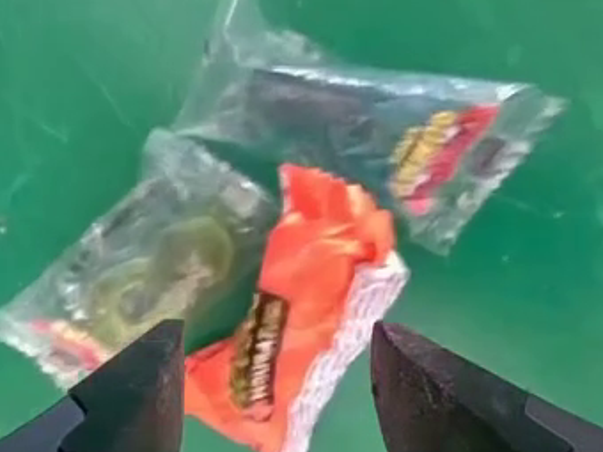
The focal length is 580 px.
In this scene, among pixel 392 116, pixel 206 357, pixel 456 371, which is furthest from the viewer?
pixel 206 357

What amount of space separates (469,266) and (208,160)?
64mm

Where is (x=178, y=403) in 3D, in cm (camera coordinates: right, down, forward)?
(-2.1, 2.9, 9.3)

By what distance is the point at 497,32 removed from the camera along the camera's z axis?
4.92 inches

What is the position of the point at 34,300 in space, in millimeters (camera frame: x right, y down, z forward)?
(-71, 20, 145)

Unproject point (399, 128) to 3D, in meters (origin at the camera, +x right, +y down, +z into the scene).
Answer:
(0.019, -0.019, 0.119)

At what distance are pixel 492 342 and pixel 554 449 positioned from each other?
7.6 cm

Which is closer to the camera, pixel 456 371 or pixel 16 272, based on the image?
pixel 456 371

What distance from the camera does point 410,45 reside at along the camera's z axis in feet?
0.417

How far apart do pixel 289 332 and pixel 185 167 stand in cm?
4.7

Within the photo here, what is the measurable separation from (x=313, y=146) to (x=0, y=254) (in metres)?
0.089

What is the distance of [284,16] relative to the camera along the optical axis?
0.129m

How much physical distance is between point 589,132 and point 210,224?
0.084 metres

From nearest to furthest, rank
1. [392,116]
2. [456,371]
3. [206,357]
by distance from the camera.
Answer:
1. [456,371]
2. [392,116]
3. [206,357]

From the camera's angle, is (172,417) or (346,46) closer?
(172,417)

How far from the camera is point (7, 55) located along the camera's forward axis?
0.137 metres

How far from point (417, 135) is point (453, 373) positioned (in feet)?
0.171

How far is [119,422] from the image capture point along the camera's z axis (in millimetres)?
65

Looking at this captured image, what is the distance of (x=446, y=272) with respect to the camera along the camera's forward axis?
13.6cm

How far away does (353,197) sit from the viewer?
0.116 meters

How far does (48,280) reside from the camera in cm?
14.6

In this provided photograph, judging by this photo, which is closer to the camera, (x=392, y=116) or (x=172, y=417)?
(x=172, y=417)

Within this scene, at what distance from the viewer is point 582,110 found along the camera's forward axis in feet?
0.413
